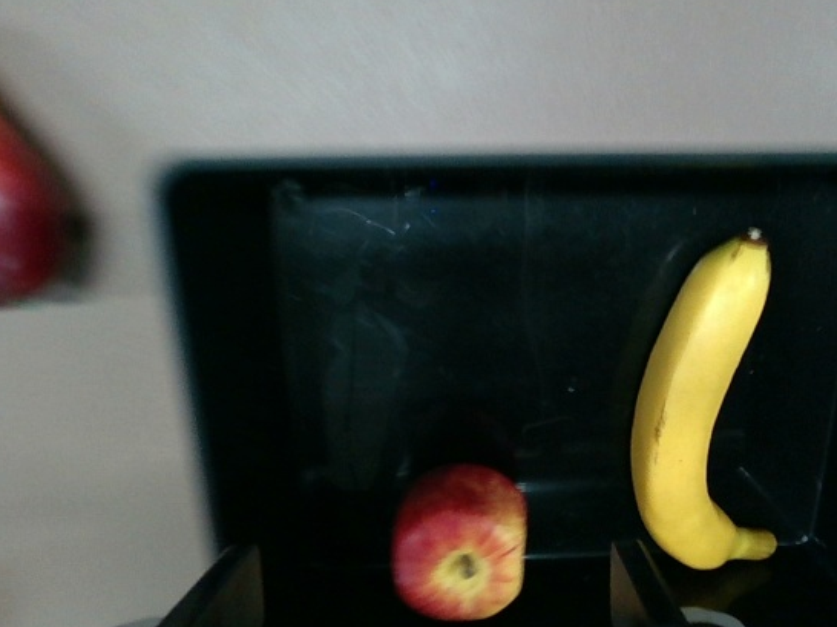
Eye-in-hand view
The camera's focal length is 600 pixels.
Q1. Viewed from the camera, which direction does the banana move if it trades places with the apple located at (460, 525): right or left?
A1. left

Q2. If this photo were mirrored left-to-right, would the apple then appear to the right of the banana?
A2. yes

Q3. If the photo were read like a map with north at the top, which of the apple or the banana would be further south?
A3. the apple

